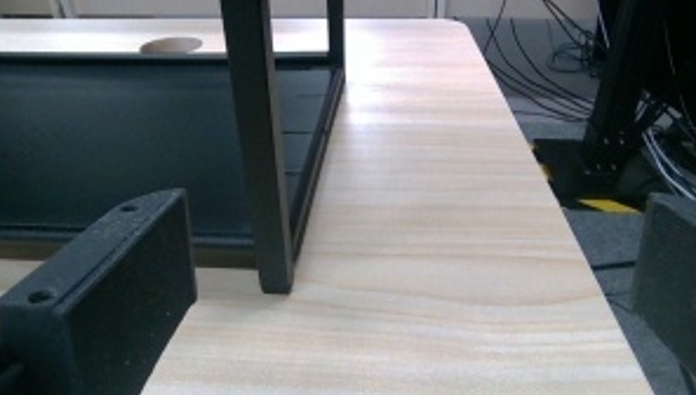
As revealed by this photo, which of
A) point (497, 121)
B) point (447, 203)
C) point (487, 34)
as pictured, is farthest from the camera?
point (487, 34)

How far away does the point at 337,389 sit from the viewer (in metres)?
0.113

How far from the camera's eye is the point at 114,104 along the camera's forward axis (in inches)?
8.91

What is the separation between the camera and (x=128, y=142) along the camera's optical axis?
0.196 m

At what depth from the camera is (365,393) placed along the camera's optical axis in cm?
11.2

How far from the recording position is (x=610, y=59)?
116.9 centimetres

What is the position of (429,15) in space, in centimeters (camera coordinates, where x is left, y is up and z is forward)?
(-24.6, 55.1, 151.8)

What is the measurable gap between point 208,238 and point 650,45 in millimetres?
1257

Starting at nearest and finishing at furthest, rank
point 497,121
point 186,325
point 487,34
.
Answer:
point 186,325 → point 497,121 → point 487,34

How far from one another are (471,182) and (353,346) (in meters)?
0.086

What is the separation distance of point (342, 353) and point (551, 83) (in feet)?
5.358

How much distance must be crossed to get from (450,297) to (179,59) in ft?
0.661

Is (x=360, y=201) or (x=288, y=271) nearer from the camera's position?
(x=288, y=271)

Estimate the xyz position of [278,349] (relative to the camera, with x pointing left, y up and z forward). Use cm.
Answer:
(1.6, -3.5, 12.2)

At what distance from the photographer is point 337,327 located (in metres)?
0.127

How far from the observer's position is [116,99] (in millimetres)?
231

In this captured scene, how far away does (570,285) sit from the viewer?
139 millimetres

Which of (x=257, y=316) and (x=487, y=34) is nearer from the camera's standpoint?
(x=257, y=316)

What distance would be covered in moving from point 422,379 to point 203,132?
5.23 inches

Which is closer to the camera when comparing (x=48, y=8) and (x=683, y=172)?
(x=683, y=172)

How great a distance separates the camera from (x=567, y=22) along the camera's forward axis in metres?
1.467

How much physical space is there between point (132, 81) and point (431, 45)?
7.03 inches

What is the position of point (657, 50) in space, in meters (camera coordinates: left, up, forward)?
(-0.757, 0.359, 1.209)
